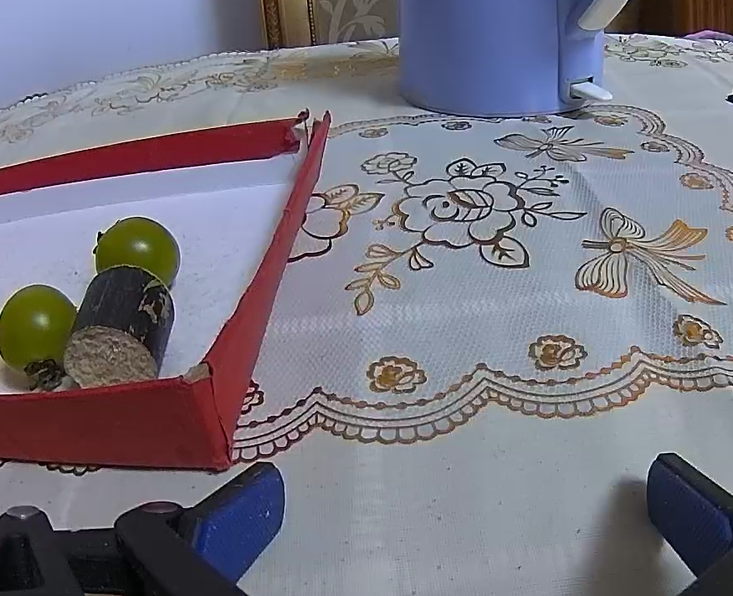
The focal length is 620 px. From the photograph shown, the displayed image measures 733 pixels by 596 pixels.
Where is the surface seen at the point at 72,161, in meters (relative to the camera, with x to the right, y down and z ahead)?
(-0.167, -0.076, 0.318)

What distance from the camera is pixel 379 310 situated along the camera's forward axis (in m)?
0.223

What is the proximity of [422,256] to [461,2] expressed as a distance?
198 mm

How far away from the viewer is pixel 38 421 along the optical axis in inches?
6.34

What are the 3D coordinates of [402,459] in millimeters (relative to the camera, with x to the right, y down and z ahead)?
(9, 44, 165)

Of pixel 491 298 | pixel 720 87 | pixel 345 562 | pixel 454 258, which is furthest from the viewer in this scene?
pixel 720 87

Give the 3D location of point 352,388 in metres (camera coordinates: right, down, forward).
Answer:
(-0.004, 0.028, 0.191)

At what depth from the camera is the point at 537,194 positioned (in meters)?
0.280

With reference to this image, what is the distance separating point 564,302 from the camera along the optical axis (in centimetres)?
21.3

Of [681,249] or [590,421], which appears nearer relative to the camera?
[590,421]

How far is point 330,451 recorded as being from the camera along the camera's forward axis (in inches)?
6.76

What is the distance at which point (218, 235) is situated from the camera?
0.915 feet

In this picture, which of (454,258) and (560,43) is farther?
(560,43)

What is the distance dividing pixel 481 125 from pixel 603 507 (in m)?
0.279

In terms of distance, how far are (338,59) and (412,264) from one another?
0.371 meters

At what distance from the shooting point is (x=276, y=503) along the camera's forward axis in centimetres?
13.7

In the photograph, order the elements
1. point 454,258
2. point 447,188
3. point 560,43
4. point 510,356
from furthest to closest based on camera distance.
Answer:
point 560,43
point 447,188
point 454,258
point 510,356

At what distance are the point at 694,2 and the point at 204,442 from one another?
3.232 ft

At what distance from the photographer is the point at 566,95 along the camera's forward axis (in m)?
0.372

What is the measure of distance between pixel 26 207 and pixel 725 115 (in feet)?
1.481

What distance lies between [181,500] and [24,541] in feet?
0.273

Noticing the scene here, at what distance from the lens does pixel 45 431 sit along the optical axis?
6.45 inches

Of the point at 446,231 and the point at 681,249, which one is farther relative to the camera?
the point at 446,231
